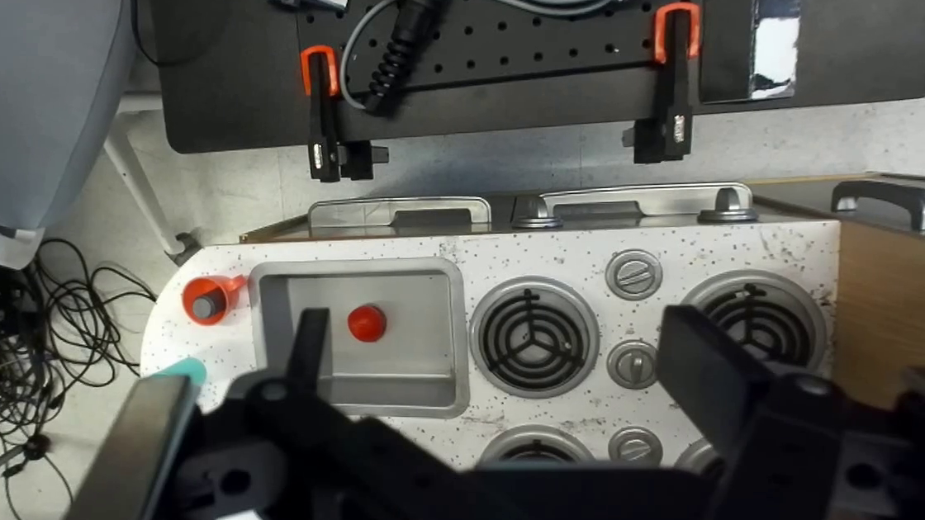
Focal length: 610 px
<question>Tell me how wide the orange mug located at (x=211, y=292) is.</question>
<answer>approx. 0.064 m</answer>
